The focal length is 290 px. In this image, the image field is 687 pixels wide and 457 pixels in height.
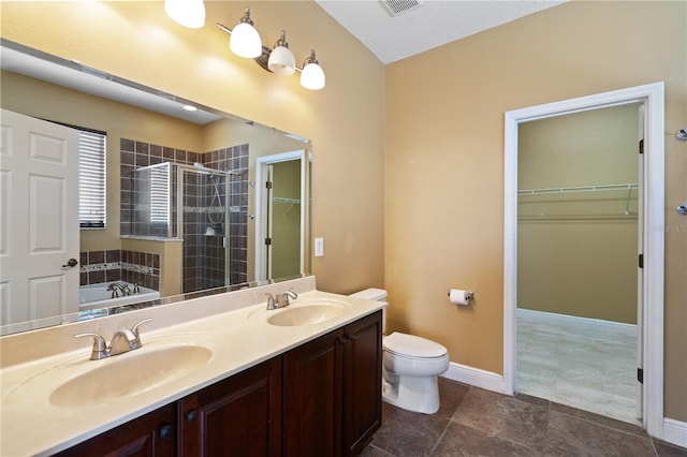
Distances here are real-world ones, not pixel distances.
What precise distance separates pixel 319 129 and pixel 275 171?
1.64 ft

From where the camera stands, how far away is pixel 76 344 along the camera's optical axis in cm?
100

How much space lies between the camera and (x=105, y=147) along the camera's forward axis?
44.2 inches

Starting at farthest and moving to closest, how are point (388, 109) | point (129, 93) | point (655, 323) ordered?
point (388, 109) → point (655, 323) → point (129, 93)

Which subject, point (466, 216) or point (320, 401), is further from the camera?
point (466, 216)

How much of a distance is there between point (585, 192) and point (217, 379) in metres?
4.34

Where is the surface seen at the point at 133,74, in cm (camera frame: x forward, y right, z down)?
(117, -84, -61)

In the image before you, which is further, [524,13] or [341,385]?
[524,13]

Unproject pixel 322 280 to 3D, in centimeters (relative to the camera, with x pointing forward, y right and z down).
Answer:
(214, -15, 38)

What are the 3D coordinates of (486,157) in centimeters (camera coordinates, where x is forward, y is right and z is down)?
(229, 112, -56)

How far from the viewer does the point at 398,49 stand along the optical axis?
2549 mm

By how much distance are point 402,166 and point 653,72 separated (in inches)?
65.6

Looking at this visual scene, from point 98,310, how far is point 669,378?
2958 mm

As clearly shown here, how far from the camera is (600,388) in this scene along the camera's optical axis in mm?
2279

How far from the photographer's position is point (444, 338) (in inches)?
98.4

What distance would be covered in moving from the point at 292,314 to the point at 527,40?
8.26ft

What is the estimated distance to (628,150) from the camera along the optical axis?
332 centimetres

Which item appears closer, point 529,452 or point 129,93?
point 129,93

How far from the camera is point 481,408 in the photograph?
2.06 meters

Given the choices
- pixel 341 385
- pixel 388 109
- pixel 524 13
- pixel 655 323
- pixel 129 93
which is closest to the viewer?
pixel 129 93

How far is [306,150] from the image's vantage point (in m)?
2.00

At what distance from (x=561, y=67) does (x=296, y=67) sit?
1.81 meters

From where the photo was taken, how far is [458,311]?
95.7 inches
